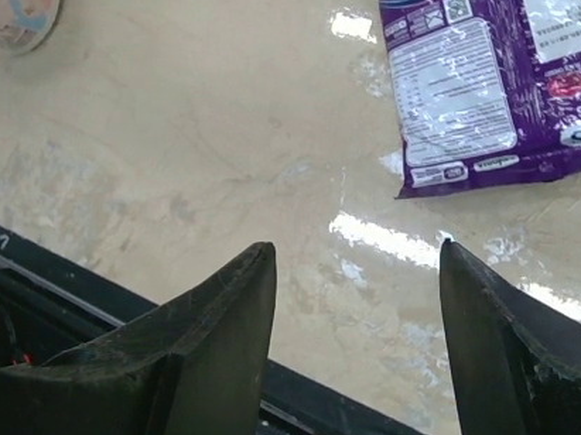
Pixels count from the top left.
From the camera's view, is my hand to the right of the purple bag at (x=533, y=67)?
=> no
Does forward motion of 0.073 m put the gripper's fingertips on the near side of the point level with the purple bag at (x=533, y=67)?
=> yes
